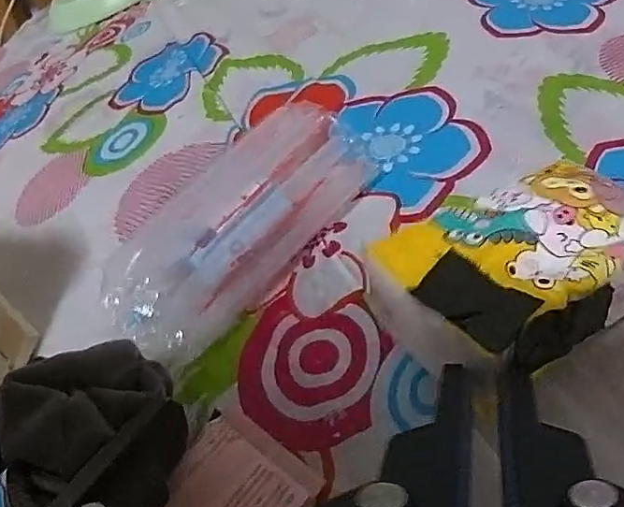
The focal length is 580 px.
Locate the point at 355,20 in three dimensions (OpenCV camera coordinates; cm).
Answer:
(2.0, -13.1, 30.8)

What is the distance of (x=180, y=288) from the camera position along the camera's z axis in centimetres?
18.0

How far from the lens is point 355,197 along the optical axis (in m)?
0.211

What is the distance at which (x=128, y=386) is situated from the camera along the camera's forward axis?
0.481 feet

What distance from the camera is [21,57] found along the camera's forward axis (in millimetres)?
468

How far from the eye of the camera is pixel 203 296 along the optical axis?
0.178 meters

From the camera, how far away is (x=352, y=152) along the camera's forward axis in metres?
0.209

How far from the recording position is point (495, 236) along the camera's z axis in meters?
0.134

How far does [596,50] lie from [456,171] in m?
0.104

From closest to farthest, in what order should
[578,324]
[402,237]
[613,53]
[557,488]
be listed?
[557,488] < [578,324] < [402,237] < [613,53]

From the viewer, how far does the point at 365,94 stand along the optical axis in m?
0.254

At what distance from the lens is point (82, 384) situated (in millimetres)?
139

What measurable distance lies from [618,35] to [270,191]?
0.606ft

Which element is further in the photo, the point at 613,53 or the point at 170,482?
the point at 613,53

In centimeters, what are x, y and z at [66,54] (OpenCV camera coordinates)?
(-21.1, -15.4, 42.5)

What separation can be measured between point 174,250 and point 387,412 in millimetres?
89

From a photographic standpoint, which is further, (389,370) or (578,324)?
(389,370)

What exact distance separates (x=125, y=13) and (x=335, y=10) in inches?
8.83

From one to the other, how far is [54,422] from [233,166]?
0.113 meters

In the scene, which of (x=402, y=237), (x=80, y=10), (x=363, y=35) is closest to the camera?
(x=402, y=237)

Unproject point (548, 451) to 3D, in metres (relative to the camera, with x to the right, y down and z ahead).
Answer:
(0.038, 0.034, 0.087)

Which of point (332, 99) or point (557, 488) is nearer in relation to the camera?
point (557, 488)

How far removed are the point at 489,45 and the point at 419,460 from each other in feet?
0.730
